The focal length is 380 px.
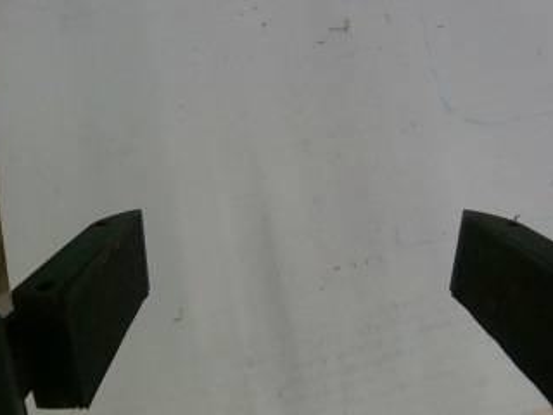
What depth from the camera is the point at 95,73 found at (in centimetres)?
24.3

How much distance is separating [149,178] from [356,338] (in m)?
0.168

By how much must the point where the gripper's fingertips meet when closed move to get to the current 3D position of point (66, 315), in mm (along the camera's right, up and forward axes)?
(-40, -12, -51)

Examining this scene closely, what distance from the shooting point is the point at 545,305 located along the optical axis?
73mm

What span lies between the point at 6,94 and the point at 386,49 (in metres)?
0.256

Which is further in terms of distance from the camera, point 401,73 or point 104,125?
point 401,73

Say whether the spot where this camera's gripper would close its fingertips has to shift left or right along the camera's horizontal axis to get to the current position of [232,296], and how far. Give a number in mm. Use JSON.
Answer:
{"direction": "left", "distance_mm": 33}

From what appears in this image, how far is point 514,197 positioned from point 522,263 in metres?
0.216

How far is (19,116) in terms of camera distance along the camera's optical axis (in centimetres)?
23.6

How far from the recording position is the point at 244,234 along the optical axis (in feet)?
0.795

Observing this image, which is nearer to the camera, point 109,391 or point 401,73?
point 109,391

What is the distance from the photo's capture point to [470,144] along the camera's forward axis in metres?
0.262

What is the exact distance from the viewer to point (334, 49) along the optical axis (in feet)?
0.854

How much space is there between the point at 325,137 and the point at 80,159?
0.528 ft

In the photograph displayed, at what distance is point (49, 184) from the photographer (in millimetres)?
234

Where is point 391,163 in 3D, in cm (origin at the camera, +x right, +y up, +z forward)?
(7.7, 3.0, 25.6)

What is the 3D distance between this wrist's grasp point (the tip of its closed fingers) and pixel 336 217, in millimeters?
140

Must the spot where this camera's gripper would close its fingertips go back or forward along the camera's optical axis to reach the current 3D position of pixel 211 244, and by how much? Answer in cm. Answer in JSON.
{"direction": "forward", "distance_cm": 12.7}

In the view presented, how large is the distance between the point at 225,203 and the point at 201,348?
0.092m

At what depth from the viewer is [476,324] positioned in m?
0.250

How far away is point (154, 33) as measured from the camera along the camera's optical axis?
0.249 meters

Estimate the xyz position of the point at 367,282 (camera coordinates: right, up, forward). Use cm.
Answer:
(5.9, -4.9, 24.6)

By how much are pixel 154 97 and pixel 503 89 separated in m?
0.242

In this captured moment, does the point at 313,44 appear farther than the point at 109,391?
Yes

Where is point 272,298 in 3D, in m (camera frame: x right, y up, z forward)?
(-0.003, -0.058, 0.240)
